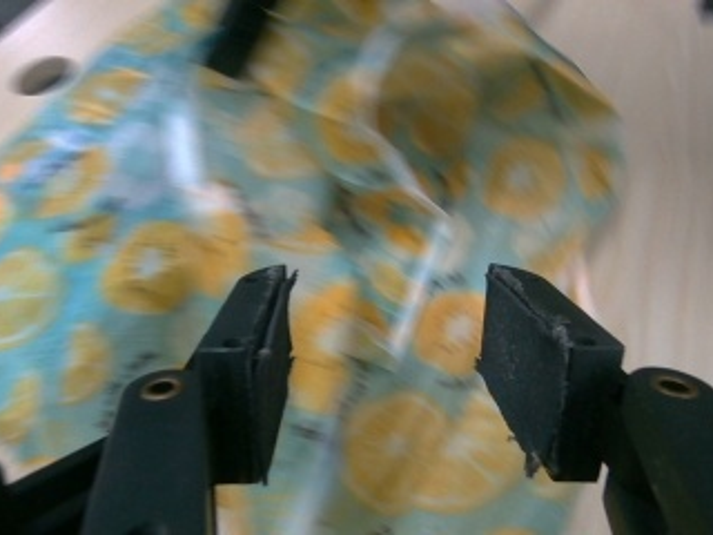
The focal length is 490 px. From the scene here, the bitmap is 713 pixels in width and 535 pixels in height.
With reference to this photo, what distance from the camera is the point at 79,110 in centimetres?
28.4

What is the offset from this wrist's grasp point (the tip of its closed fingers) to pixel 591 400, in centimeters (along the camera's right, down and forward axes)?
(2.7, 1.2, -4.1)

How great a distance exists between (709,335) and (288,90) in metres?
0.24

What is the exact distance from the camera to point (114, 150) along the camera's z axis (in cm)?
26.0

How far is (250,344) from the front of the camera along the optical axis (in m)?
0.07

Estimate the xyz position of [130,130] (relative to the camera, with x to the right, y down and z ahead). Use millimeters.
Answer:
(-127, -77, 268)

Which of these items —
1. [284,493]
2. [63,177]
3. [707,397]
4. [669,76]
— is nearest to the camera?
[707,397]

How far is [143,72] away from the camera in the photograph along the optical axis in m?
0.30

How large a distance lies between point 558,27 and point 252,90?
258 millimetres

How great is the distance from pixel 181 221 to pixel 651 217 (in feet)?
0.84

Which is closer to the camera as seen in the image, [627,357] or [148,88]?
[627,357]

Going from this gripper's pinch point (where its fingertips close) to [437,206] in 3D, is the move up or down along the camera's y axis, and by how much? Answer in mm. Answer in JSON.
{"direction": "up", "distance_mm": 42}

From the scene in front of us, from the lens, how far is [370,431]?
0.22 metres

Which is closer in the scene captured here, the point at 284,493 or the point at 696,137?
the point at 284,493

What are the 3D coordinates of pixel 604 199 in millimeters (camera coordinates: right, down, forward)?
(143, -39, 279)

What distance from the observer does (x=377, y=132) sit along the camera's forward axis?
25.7 cm

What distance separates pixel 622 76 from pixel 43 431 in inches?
15.79

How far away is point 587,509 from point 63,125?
333mm

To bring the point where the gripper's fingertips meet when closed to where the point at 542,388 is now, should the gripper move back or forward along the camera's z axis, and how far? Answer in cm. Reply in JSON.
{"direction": "back", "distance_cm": 3.5}

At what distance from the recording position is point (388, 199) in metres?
0.26

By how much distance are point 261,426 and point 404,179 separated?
204 millimetres

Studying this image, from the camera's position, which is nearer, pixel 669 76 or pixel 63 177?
pixel 63 177

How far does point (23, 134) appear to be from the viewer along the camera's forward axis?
0.28m

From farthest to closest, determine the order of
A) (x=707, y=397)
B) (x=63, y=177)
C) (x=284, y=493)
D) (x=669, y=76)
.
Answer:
(x=669, y=76), (x=63, y=177), (x=284, y=493), (x=707, y=397)

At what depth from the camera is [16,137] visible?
280 millimetres

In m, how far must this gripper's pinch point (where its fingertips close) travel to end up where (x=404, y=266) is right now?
0.14

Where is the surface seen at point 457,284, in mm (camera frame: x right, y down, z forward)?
(53, 9, 255)
